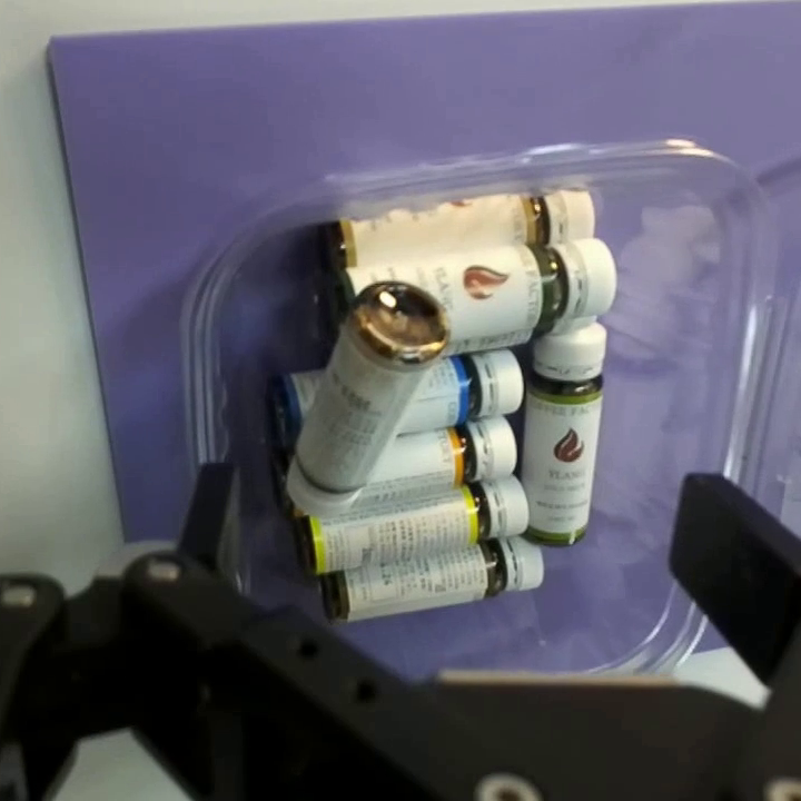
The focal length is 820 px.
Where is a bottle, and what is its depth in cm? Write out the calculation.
Location: (444, 580)
Endpoints: (323, 602), (542, 557)
Apparent size = √((542 - 323)² + (602 - 557)²) = 224 px
Actual size ≈ 8.1 cm
Depth = focal length × actual size / apparent size = 820 × 8.1 / 224 = 29.7 cm
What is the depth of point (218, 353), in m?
0.252
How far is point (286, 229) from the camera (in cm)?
24.0
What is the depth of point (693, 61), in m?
0.244
